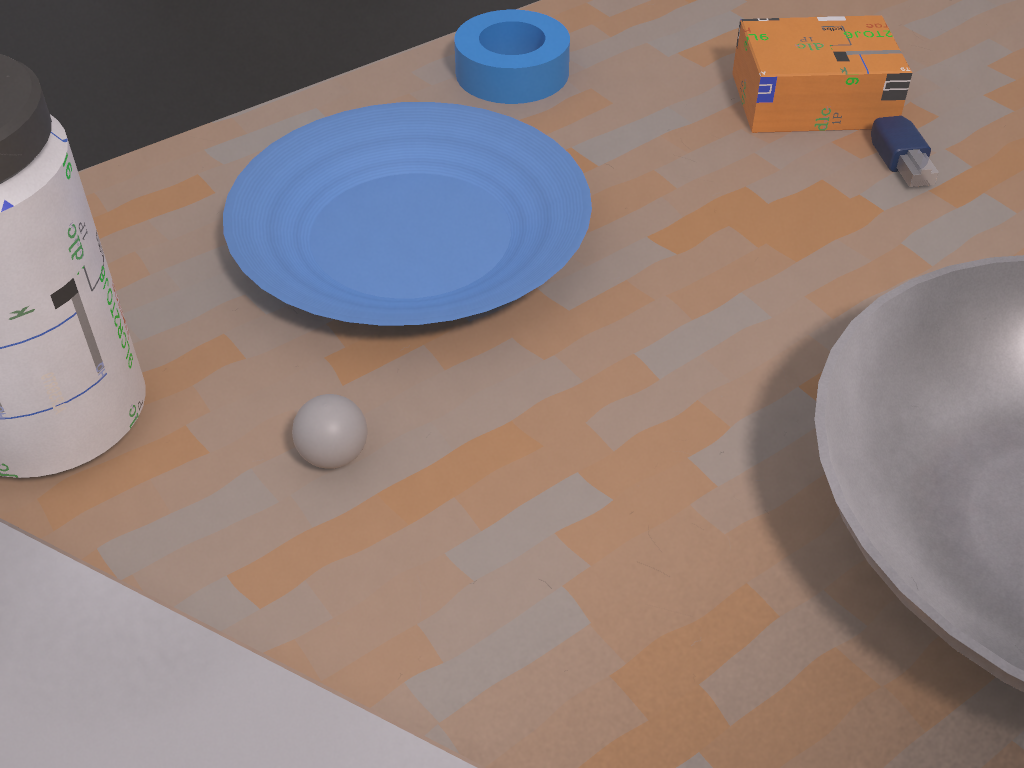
[request] depth check: the ball seen at <329, 431> vs point <492, 127>, which is farther
Reply in plain English.
[reply] My answer is point <492, 127>.
[request] depth check: point <130, 28> vs the plate seen at <407, 213>, which is farther
Reply in plain English.
[reply] My answer is point <130, 28>.
[request] depth check: point <124, 300> vs point <62, 731>, which is farther
Reply in plain English.
[reply] My answer is point <124, 300>.
[request] depth check: the box seen at <819, 73> vs point <153, 469>, which is farther
Reply in plain English.
[reply] My answer is the box seen at <819, 73>.
